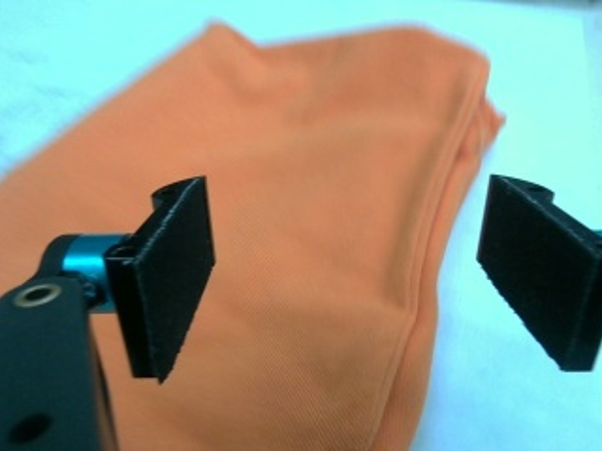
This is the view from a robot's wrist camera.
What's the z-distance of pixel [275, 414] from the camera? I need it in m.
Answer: 0.145 m.
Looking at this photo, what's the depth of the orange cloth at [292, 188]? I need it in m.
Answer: 0.210 m.
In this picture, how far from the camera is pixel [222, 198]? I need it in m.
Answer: 0.212 m.
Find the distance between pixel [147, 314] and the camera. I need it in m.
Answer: 0.075 m.
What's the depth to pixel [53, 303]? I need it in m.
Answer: 0.067 m.
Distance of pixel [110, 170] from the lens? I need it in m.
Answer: 0.225 m.
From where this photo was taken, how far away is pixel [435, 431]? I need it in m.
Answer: 0.140 m.
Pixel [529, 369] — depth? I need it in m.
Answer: 0.153 m.
